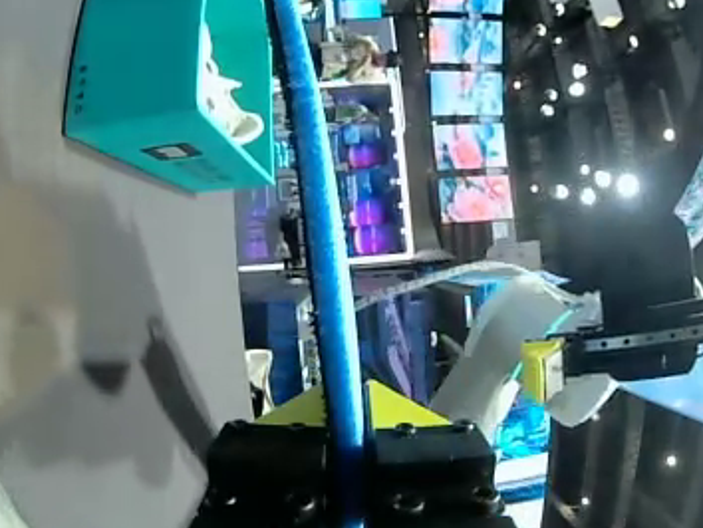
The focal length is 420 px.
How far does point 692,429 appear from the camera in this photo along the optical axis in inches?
126.44

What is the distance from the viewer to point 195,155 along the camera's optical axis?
1.423ft

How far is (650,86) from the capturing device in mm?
3462

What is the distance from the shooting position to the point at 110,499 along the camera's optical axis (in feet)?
1.03

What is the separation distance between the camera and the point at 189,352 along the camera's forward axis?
0.59m

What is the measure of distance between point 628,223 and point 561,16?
6035 millimetres

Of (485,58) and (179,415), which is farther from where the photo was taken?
(485,58)

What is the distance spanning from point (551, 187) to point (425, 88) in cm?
243.2

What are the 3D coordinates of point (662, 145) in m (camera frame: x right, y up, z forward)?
(3.352, 1.217, 3.499)

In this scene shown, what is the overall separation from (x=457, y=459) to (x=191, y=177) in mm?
544

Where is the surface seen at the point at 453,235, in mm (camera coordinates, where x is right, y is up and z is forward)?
(1542, 427, 6224)

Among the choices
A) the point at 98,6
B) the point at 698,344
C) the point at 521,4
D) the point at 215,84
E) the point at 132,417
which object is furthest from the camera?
the point at 521,4

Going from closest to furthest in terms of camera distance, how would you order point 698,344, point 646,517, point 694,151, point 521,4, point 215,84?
point 698,344 → point 215,84 → point 694,151 → point 646,517 → point 521,4

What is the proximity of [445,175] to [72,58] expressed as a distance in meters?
6.20

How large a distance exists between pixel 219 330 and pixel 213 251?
14.7 centimetres

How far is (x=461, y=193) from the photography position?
6.18 meters

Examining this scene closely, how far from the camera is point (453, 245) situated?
6.23 m

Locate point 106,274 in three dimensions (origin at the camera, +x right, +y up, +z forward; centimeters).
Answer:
(-25.2, -1.5, 38.0)

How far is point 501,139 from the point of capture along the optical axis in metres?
6.09

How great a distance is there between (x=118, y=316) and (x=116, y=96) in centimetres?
22.6

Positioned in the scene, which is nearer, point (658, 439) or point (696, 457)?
point (696, 457)

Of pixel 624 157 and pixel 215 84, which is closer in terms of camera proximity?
pixel 215 84

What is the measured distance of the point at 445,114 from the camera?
6.04m
